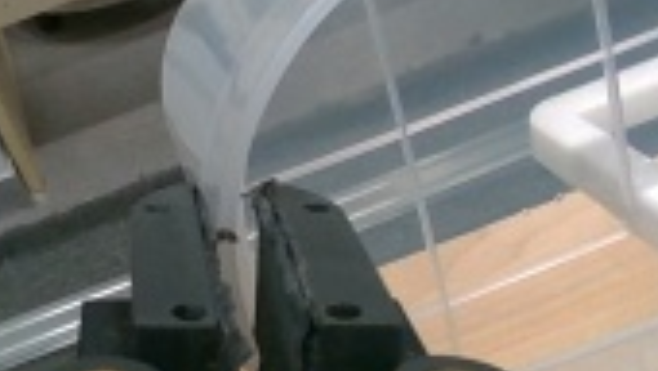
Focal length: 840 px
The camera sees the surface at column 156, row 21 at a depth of 1.77 m.
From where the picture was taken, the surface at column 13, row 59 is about 1.74 m away.
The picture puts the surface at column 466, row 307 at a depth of 0.23 m.
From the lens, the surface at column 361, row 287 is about 0.09 m away.
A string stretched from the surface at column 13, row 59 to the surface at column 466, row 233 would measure 1.70 m.
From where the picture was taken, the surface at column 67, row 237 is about 1.33 m away.
